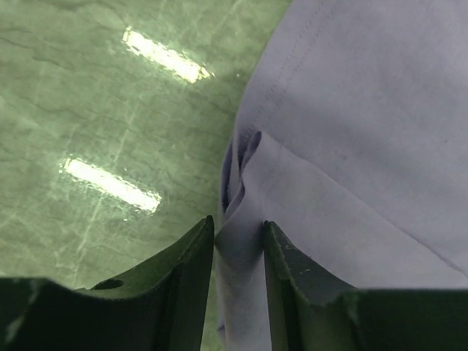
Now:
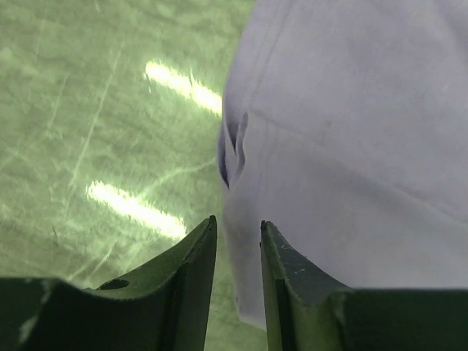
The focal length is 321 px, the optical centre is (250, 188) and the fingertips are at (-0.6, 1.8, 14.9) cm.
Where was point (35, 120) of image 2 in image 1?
[36, 179]
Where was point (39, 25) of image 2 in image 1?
[38, 69]
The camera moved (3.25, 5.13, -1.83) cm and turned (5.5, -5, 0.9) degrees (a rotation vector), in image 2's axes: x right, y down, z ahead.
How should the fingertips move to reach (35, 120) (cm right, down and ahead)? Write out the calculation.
Match in image 1: (36, 179)
Lens distortion: small
Corrected for the turn = (36, 179) rotated by (-5.5, 5, -0.9) degrees = (74, 213)
Disparity in y = 213 - 120 = 93 px
Pixels from centre = 213 - 188 = 25 px
Depth = (focal length * move down - pixels from centre * move ahead) / disparity = (321 * 5.13 - 25 * (-1.83)) / 93 = (1646.73 - (-45.75)) / 93 = 1692.48 / 93 = 18.2 cm
Right of the camera = (x - centre x) * depth / focal length = (35 - 250) * 18.2 / 321 = -12.2 cm
Down from the camera = (y - centre y) * depth / focal length = (120 - 188) * 18.2 / 321 = -3.9 cm
From the fingertips = (right, down, depth) - fingertips = (-12.2, -3.9, 18.2) - (-0.6, 1.8, 14.9) = (-11.6, -5.7, 3.3) cm
Between the fingers? no
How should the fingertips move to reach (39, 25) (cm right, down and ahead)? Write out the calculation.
Match in image 1: (38, 69)
Lens distortion: small
Corrected for the turn = (38, 69) rotated by (-5.5, 5, -0.9) degrees = (80, 111)
Disparity in y = 111 - 25 = 86 px
Pixels from centre = 111 - 188 = -77 px
Depth = (focal length * move down - pixels from centre * move ahead) / disparity = (321 * 5.13 - (-77) * (-1.83)) / 86 = (1646.73 - 140.91) / 86 = 1505.82 / 86 = 17.5 cm
Right of the camera ≈ -11.6 cm
Down from the camera ≈ -9.0 cm
From the fingertips = (right, down, depth) - fingertips = (-11.6, -9.0, 17.5) - (-0.6, 1.8, 14.9) = (-11.0, -10.8, 2.6) cm
Between the fingers? no
